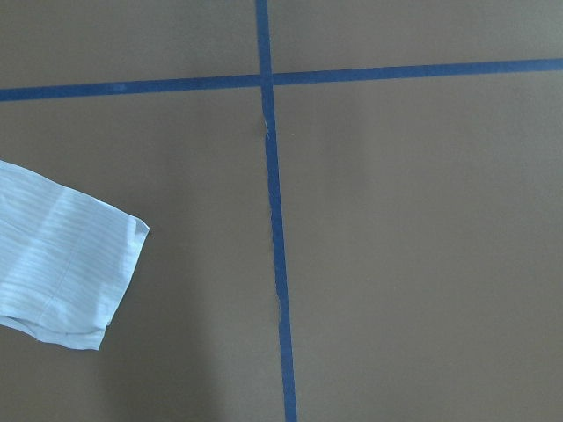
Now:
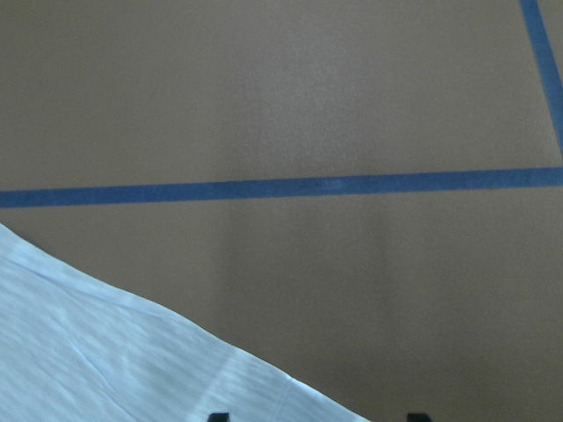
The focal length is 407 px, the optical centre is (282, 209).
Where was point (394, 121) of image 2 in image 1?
[159, 42]
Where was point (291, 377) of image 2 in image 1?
[98, 200]
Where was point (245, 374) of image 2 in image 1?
[72, 200]
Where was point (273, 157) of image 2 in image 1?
[79, 69]
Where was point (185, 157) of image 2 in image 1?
[20, 69]
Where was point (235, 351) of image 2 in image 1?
[65, 188]
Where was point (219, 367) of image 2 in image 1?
[57, 197]
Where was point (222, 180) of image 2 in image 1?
[47, 85]
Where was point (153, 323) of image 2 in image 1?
[16, 176]
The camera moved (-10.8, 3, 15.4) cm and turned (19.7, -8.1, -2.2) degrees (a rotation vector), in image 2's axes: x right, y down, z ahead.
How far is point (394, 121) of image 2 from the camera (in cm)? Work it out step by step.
Match in image 1: (159, 42)
Lens distortion: small
Corrected for the turn = (159, 42) rotated by (-19.7, 8.1, 2.2) degrees = (230, 190)
Shift in x = 230 - 394 = -164 px
Pixels from centre = 230 - 282 = -52 px
Depth = (focal length × move right - pixels from centre × move ahead) / shift = (407 × (-10.8) - (-52) × 15.4) / (-164) = (-4395.6 - (-800.8)) / (-164) = -3594.8 / (-164) = 21.9 cm
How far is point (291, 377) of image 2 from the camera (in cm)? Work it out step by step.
Match in image 1: (98, 200)
Lens distortion: small
Corrected for the turn = (98, 200) rotated by (-19.7, 8.1, 2.2) degrees = (155, 335)
Shift in x = 155 - 291 = -136 px
Pixels from centre = 155 - 282 = -127 px
Depth = (focal length × move right - pixels from centre × move ahead) / shift = (407 × (-10.8) - (-127) × 15.4) / (-136) = (-4395.6 - (-1955.8)) / (-136) = -2439.8 / (-136) = 17.9 cm
